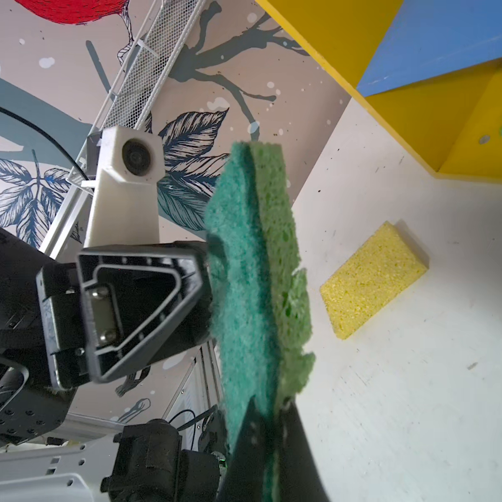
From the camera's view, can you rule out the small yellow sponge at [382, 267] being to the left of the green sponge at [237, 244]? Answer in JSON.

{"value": "yes"}

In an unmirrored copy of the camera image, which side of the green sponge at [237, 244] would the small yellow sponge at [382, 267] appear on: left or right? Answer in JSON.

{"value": "right"}

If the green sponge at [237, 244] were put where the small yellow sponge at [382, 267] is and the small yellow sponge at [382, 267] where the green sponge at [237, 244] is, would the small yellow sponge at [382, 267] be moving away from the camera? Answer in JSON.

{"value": "no"}

